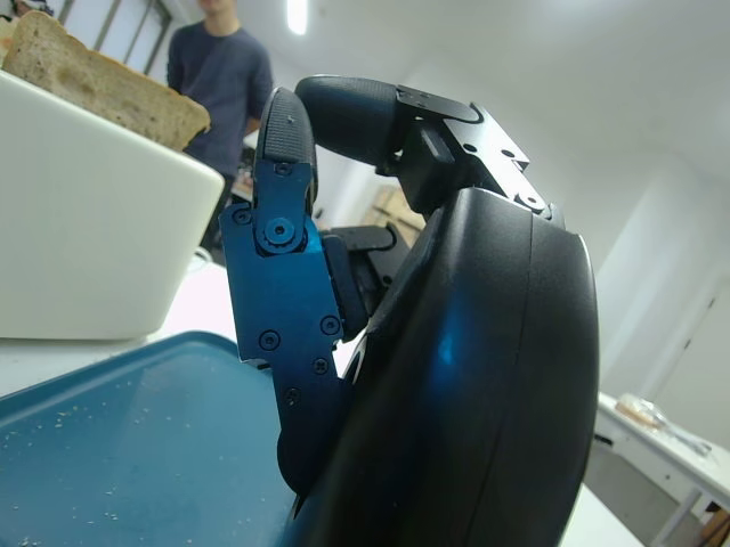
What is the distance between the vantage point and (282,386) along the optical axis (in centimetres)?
7.6

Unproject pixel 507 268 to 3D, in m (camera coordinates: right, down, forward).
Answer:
(0.030, 0.000, 0.069)

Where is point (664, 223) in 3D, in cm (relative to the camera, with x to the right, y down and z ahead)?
(278.7, -40.8, 306.3)

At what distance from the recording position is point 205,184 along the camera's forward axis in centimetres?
29.1

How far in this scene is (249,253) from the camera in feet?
0.262

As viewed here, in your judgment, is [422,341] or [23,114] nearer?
[422,341]

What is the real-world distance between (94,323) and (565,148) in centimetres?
397.4

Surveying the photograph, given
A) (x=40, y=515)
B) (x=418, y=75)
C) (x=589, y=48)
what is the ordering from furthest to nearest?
(x=418, y=75), (x=589, y=48), (x=40, y=515)

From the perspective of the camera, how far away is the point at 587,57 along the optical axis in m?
2.552

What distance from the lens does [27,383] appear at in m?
0.209

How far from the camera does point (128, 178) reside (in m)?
0.241

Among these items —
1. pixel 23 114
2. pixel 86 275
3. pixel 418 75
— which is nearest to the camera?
pixel 23 114

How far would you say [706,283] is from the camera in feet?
10.299

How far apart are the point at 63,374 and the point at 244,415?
0.125m

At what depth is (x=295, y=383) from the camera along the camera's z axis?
7.6 centimetres

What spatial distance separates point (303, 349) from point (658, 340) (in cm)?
446.1

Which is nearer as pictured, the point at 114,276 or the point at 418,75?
the point at 114,276

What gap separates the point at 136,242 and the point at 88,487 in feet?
0.540

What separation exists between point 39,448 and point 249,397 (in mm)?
148

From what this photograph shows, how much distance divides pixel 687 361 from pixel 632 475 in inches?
47.58

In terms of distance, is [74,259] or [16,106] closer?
[16,106]

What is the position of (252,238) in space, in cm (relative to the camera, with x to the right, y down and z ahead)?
(-2.4, -0.7, 8.0)

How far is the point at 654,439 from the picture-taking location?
1.088m
